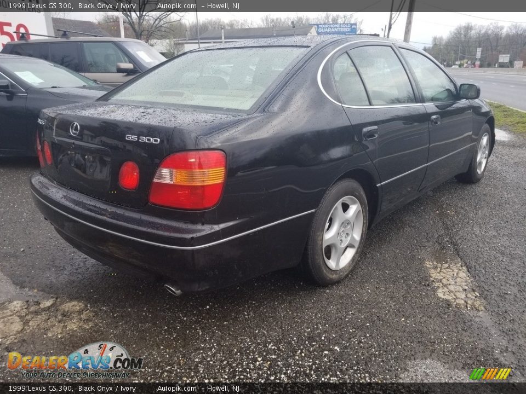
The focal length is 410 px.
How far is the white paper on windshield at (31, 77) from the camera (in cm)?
557.0
